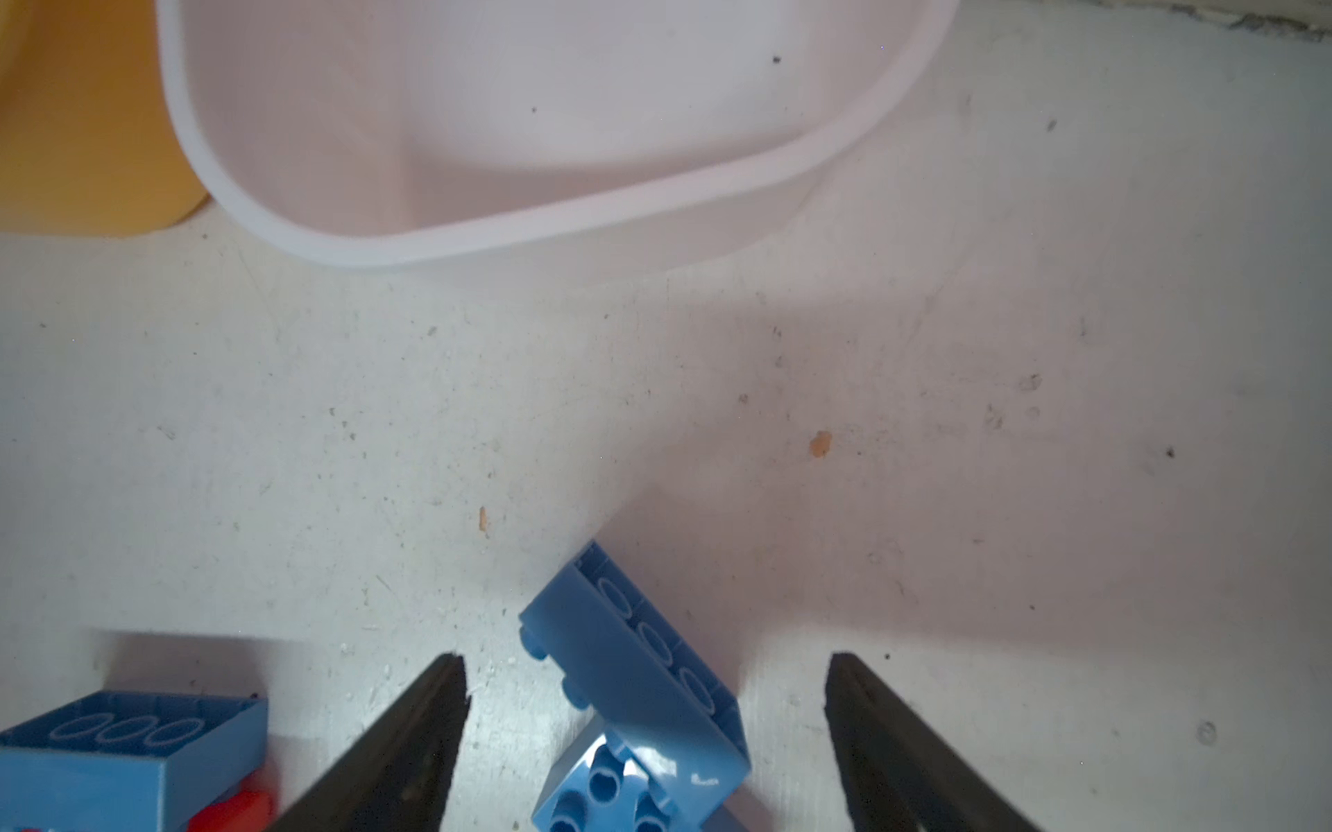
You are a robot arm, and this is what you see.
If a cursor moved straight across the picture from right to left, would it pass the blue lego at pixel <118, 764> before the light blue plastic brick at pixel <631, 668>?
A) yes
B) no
B) no
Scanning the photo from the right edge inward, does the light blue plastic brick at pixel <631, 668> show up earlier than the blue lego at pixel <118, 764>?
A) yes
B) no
A) yes
